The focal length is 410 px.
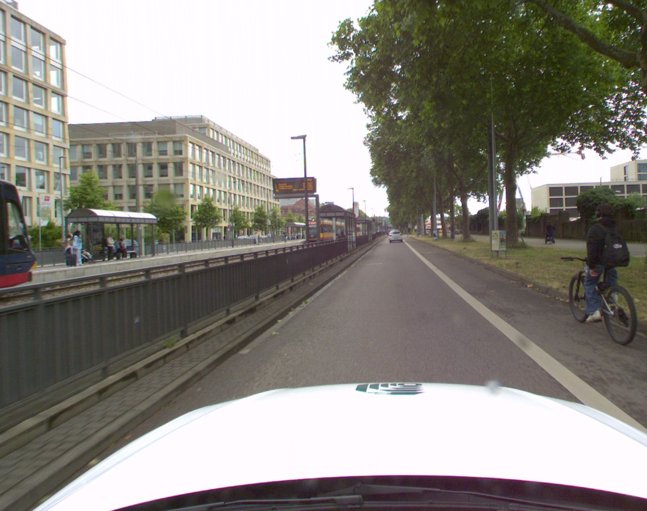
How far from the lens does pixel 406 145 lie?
1300 inches

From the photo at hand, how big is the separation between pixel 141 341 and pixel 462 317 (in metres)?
4.70

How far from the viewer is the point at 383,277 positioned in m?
13.3

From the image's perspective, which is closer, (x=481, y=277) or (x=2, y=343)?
(x=2, y=343)

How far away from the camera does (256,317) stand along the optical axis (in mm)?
7248

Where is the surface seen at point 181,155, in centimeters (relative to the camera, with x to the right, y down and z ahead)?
(-2411, -1756, 7480)

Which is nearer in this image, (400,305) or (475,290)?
(400,305)

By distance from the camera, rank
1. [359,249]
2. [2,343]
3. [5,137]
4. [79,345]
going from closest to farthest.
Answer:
1. [2,343]
2. [79,345]
3. [359,249]
4. [5,137]

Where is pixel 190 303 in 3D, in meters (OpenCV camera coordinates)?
(-1.70, 0.62, 5.76)

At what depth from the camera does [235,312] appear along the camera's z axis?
721 cm

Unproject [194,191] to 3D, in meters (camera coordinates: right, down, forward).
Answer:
(-22.65, -11.55, 77.43)

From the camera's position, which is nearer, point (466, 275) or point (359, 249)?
point (466, 275)

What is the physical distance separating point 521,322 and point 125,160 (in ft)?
267

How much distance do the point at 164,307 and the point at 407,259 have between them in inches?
652

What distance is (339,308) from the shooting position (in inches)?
321

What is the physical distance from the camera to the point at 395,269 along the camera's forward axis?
1562cm

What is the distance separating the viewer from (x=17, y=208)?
13.1m

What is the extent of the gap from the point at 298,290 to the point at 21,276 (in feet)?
27.6

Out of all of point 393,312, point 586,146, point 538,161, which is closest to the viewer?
point 393,312

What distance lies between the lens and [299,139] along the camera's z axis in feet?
46.6

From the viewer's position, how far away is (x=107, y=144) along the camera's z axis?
252 feet

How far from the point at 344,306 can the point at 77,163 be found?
8337 cm

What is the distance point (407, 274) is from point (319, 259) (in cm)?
339
